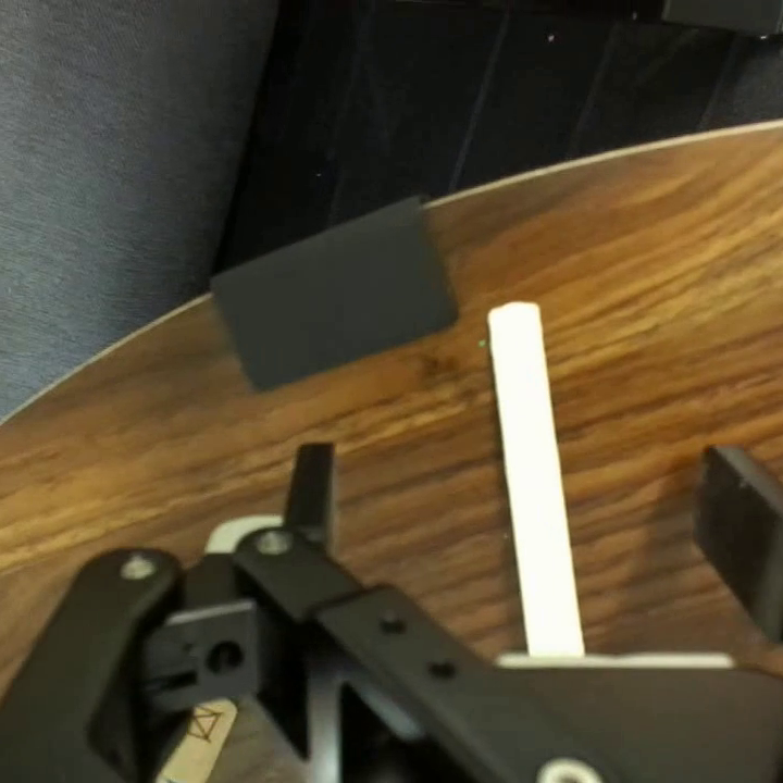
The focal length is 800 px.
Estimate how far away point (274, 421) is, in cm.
18.5
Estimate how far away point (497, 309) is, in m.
0.171
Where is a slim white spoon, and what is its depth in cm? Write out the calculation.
Pixel: (536, 480)
Edges: (506, 484), (561, 477)
Apparent size = √((561 − 506)² + (484 − 477)²) = 55 px
Physical size ≈ 1.2 cm
Distance = focal length × physical size / apparent size = 800 × 1.2 / 55 = 17.5 cm
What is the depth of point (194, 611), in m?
0.111
